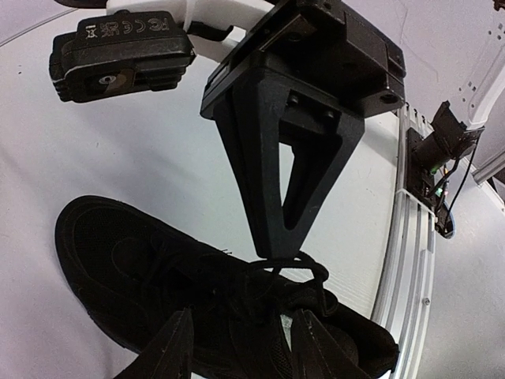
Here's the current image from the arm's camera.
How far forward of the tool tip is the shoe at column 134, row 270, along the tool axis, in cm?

5.7

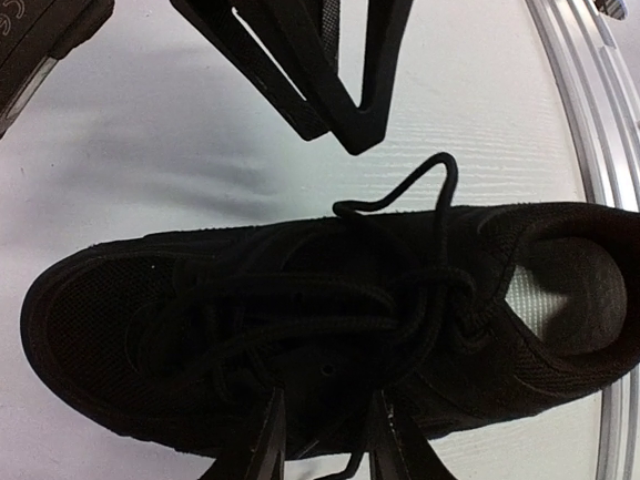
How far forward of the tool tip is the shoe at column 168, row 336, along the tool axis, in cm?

1.7

